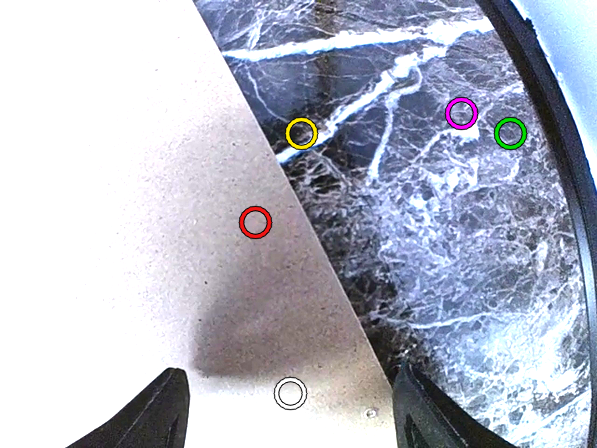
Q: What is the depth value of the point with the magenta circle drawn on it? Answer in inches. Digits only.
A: 3.9
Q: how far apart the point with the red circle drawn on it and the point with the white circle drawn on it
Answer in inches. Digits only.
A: 2.4
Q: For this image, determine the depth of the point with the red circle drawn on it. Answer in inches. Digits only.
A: 4.1
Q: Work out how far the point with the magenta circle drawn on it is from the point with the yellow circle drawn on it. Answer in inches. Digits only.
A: 2.3
